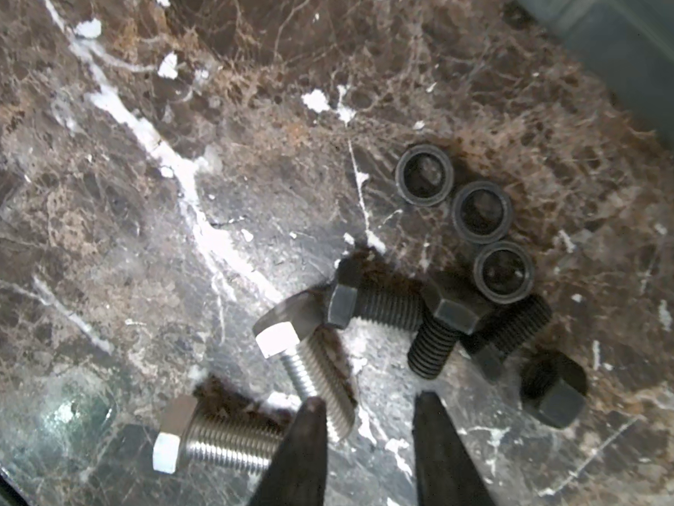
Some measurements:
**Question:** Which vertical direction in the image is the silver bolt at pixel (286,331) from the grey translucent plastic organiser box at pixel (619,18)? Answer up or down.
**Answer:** Down.

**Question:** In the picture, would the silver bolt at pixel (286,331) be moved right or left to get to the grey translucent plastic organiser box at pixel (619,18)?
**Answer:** Right.

